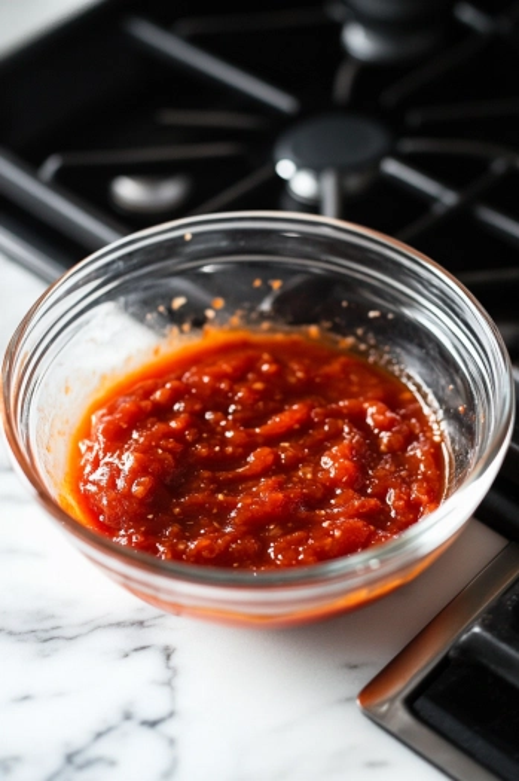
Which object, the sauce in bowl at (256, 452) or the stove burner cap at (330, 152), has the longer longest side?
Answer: sauce in bowl
